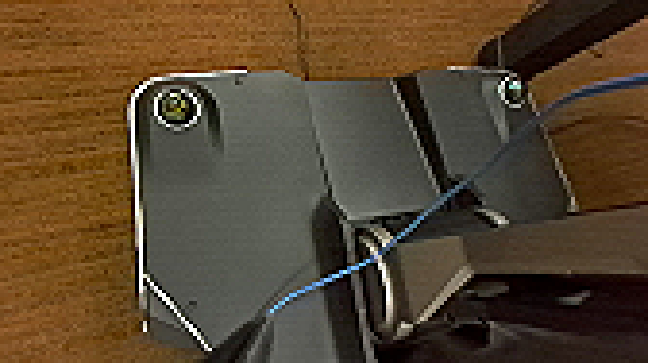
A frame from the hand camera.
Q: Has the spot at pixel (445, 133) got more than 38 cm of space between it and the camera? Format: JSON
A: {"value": true}
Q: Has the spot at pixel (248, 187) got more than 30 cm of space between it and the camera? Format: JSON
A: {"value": true}
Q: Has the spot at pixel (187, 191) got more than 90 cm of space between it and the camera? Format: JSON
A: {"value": false}
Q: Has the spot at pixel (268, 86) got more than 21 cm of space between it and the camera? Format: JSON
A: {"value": true}
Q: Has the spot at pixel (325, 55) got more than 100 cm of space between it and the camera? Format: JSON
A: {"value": false}
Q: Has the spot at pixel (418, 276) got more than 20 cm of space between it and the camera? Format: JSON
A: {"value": true}
